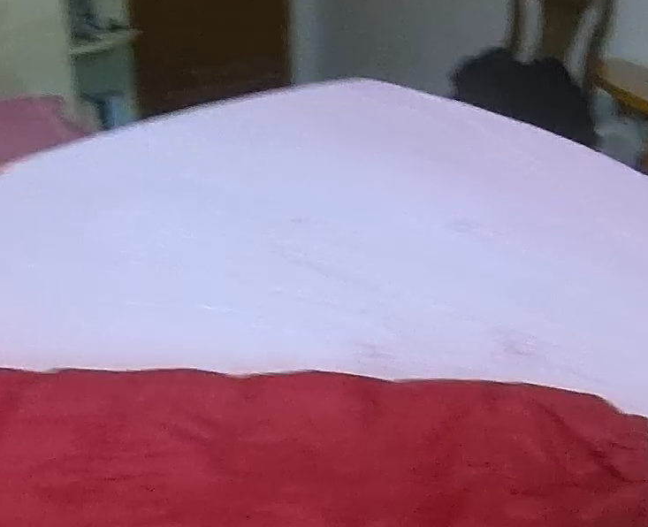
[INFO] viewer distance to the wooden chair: 186.1 centimetres.
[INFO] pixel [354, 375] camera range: 28.6 centimetres.
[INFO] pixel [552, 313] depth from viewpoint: 34.2 centimetres.
